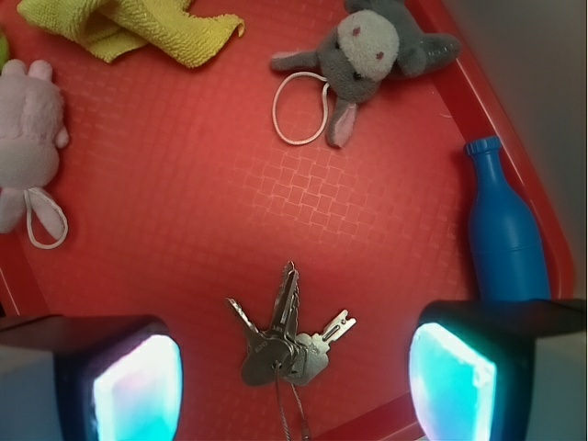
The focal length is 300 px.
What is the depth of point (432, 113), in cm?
16.9
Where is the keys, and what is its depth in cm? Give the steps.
Location: (286, 340)
Edge pixels: (247, 384), (347, 310)
Size in pixels = √((347 - 247)² + (384 - 310)²) = 124 px
Real size ≈ 6.9 cm
Depth = focal length × real size / size in pixels = 300 × 6.9 / 124 = 16.7 cm
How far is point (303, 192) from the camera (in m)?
0.171
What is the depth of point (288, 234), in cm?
17.1
